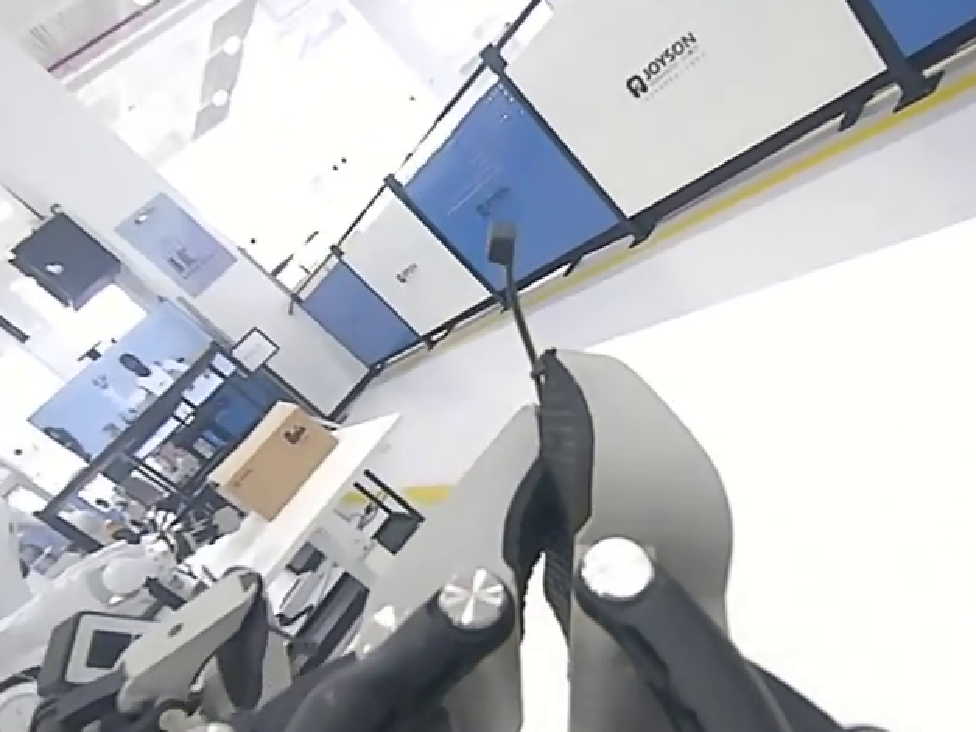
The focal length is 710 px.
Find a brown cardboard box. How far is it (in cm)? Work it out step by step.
Pixel: (274, 460)
Edge pixels: (237, 502), (313, 417)
Span in pixels = √((313 - 237)² + (502 - 417)²) = 114 px
Real span ≈ 27.1 cm
Depth = focal length · real span / span in pixels = 710 · 27.1 / 114 = 168.8 cm
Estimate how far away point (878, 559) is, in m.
0.311
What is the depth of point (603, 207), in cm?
308.1
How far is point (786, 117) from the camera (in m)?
2.380
